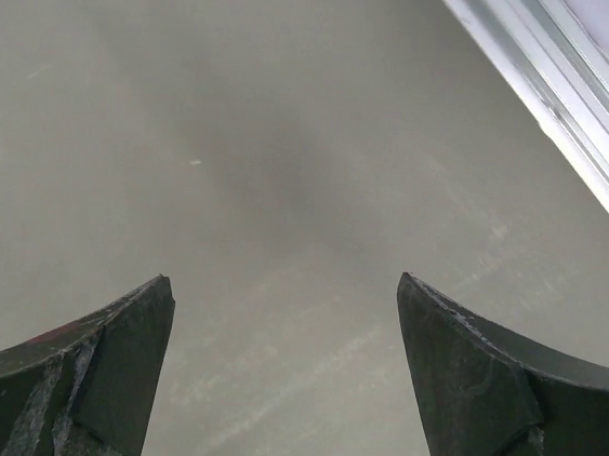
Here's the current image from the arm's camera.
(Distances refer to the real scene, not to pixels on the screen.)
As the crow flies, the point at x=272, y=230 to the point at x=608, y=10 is 0.229 metres.
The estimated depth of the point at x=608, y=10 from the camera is 0.238 metres.
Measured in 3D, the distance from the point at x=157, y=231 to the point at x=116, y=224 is 0.028 metres.
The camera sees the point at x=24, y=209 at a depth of 0.278 metres.
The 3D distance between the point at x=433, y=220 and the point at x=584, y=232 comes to 0.086 metres.
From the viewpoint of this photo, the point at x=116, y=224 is 0.273 metres away.
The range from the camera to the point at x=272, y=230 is 0.263 metres.
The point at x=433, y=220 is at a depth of 0.252 metres.
